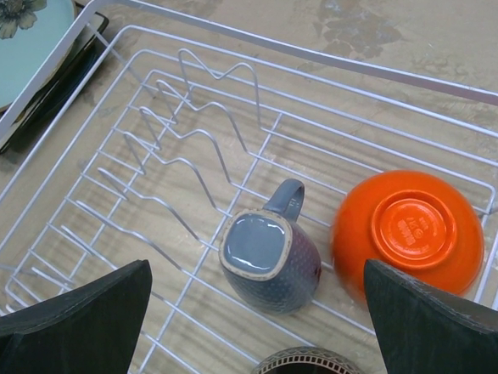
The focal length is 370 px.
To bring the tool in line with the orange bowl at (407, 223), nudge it right.
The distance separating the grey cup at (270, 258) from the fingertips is 0.07 m.
